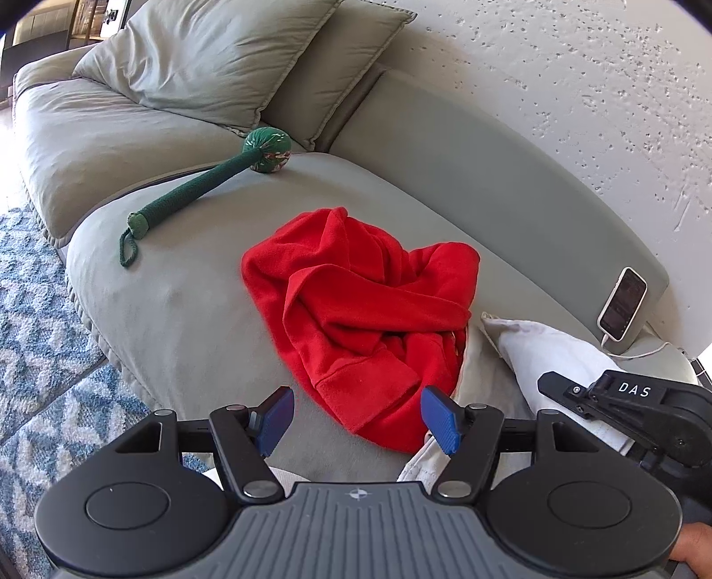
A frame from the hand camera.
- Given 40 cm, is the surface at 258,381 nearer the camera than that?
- yes
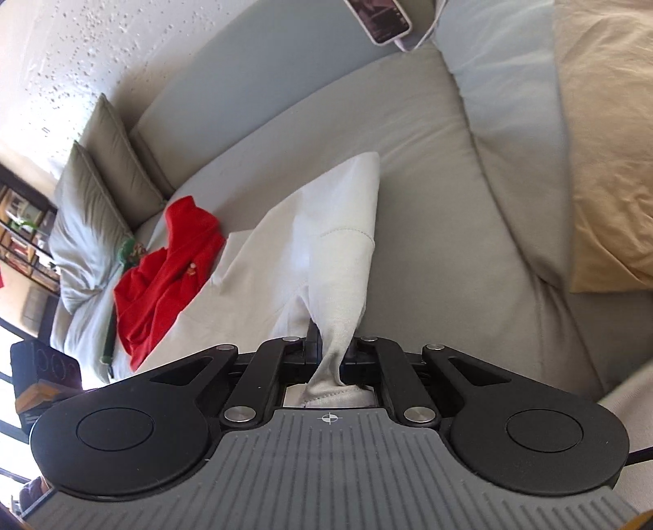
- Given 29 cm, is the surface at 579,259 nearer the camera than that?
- yes
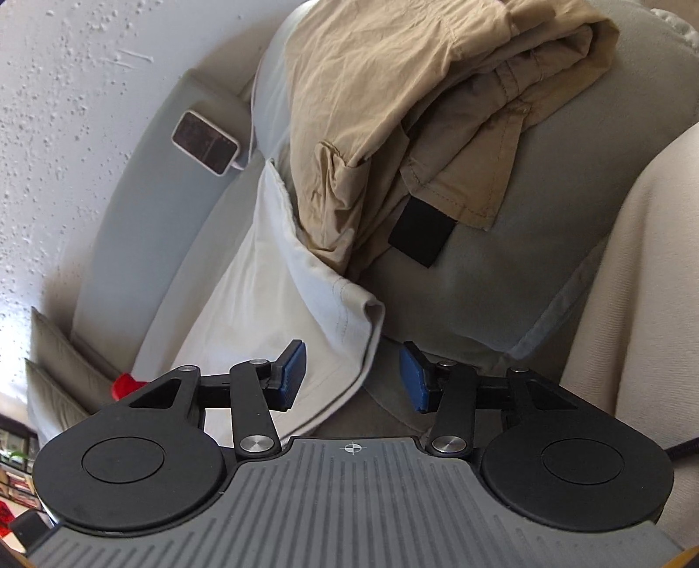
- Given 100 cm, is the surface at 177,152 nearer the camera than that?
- yes
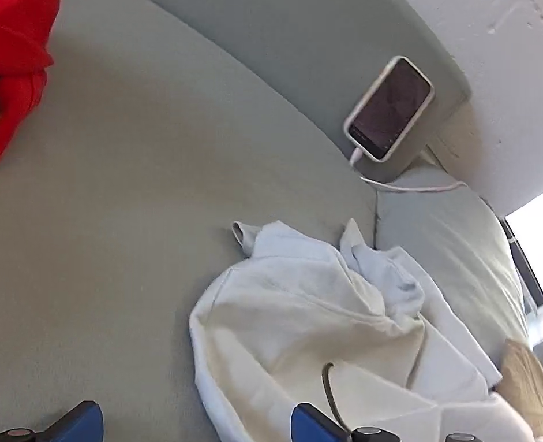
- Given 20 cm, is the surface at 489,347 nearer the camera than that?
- no
